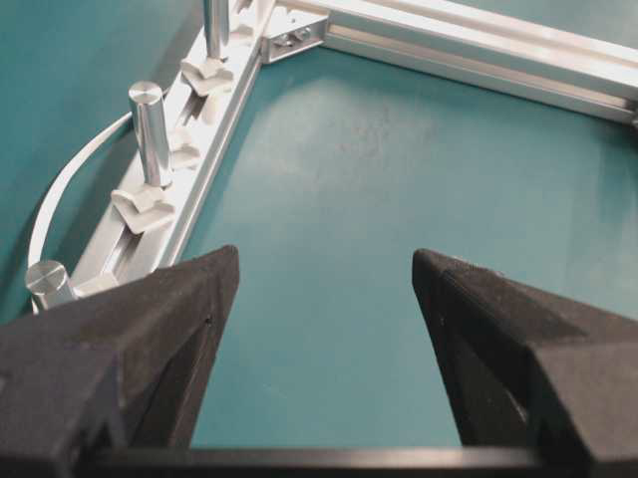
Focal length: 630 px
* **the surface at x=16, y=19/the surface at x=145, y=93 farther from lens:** The surface at x=16, y=19
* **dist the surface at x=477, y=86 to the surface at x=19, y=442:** 34 cm
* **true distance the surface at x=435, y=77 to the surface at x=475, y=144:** 5 cm
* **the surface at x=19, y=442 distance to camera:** 8 cm
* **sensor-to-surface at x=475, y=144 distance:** 35 cm
